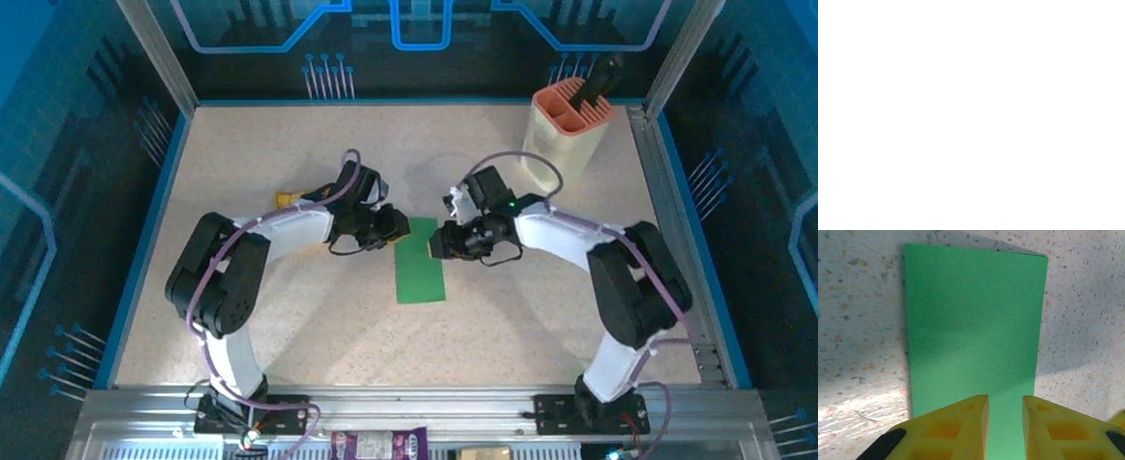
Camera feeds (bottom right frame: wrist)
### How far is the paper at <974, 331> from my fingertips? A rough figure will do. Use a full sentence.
The paper at <974, 331> lies roughly 0.05 metres from the fingertips.

